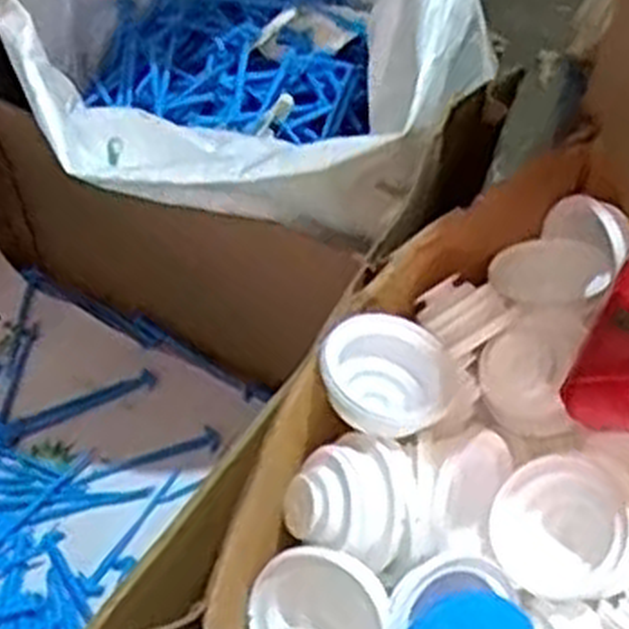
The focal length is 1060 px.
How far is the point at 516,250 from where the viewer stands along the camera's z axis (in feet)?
2.225

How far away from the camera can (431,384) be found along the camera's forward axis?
58.3cm

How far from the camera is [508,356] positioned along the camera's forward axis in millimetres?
600

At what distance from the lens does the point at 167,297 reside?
3.813 ft

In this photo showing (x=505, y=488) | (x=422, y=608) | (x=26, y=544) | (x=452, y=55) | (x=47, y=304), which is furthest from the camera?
(x=47, y=304)

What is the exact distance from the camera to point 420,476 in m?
0.550

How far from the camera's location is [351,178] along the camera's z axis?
0.754 m

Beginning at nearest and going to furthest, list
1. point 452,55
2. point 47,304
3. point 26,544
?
point 452,55, point 26,544, point 47,304

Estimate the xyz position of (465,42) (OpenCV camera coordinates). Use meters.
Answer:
(0.114, -0.205, 0.791)

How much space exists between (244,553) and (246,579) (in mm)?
20

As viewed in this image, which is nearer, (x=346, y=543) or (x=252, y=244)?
(x=346, y=543)

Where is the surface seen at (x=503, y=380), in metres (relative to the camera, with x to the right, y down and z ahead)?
(0.109, 0.038, 0.606)

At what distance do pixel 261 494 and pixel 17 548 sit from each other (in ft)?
1.535

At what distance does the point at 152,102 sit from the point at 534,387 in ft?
1.713

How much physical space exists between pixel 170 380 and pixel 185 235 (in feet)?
0.642

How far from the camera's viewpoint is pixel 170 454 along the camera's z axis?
0.970m

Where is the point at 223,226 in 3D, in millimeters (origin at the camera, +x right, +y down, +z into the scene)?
(-99, -95, 1147)

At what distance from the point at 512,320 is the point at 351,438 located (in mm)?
119

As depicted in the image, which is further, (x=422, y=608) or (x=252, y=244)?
(x=252, y=244)

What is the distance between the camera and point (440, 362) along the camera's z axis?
0.585 m

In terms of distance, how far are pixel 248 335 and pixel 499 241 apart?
57.7 centimetres

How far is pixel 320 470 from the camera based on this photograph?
1.794 ft

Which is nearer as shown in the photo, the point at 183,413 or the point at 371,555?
the point at 371,555
